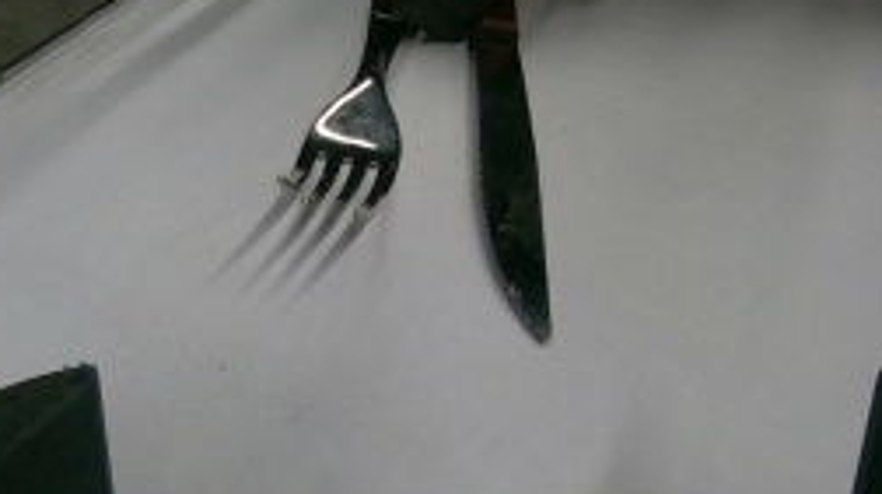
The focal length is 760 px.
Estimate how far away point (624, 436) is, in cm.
14.5
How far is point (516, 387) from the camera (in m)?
0.15
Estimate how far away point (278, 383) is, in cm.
14.4
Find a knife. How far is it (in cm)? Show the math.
Pixel: (509, 141)
Endpoints: (481, 165), (537, 160)
Size in pixels = √((537 - 481)² + (165 - 160)²) = 56 px
Physical size ≈ 1.5 cm
Distance from the camera = focal length × physical size / size in pixels = 760 × 1.5 / 56 = 20.4 cm
